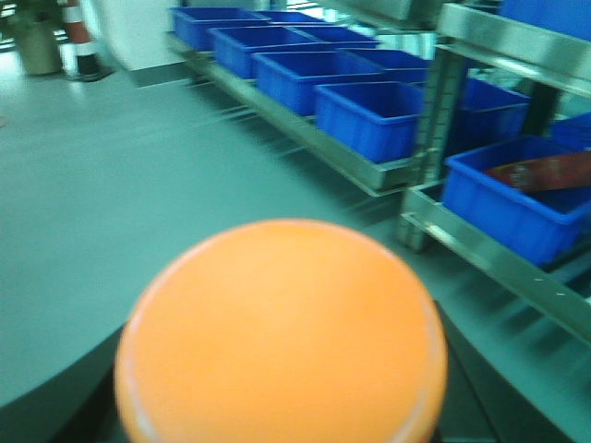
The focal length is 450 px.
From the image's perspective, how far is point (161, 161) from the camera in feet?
6.903

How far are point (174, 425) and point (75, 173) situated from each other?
84.75 inches

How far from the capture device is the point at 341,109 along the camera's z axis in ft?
5.269

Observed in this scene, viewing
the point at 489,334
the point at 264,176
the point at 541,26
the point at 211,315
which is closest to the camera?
the point at 211,315

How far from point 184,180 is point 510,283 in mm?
1324

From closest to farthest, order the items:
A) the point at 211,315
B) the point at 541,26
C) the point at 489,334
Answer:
the point at 211,315 < the point at 541,26 < the point at 489,334

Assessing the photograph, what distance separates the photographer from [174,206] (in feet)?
6.038

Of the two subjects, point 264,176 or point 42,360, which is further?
point 264,176

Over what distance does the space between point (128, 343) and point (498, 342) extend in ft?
4.890

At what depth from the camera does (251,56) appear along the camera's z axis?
6.611 feet

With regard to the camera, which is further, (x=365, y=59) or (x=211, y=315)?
(x=365, y=59)

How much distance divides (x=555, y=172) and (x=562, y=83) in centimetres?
55.4

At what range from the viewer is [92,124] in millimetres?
2386

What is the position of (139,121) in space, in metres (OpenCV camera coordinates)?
(-0.765, -0.422, 2.416)

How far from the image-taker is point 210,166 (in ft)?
6.799

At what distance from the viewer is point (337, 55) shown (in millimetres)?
2125

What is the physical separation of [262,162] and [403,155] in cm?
73.1

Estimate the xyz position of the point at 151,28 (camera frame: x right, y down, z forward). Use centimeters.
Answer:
(-77.4, -100.9, 267.2)

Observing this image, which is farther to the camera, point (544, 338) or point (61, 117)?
point (61, 117)

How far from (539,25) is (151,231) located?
137.1 cm

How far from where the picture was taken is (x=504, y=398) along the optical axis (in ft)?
0.288

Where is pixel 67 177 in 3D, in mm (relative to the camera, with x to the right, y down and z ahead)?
(-943, -102, 1994)

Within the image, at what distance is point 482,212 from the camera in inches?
51.03
